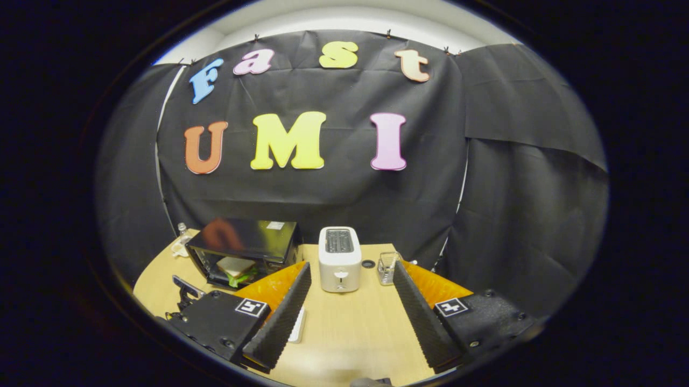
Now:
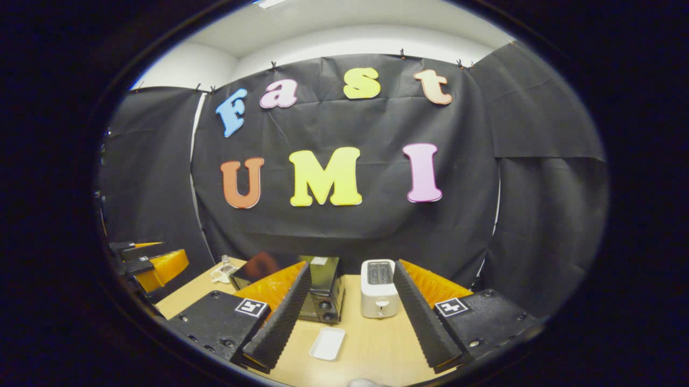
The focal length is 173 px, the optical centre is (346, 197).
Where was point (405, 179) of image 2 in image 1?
[370, 146]
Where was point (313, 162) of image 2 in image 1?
[277, 125]
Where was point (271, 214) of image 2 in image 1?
[230, 179]
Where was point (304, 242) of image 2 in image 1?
[263, 207]
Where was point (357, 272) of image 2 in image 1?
[316, 240]
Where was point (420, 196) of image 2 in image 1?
[383, 164]
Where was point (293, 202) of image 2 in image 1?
[253, 165]
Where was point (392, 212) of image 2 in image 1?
[354, 178]
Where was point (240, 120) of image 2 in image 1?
[210, 87]
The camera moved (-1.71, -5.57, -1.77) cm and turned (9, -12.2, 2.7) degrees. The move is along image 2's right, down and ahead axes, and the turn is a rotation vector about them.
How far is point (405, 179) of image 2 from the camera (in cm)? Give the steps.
Same point in image 1: (370, 146)
Lens distortion: too large to triangulate
Estimated depth: about 76.1 cm
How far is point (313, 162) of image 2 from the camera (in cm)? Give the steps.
Same point in image 1: (277, 125)
Lens distortion: too large to triangulate
Estimated depth: about 82.6 cm
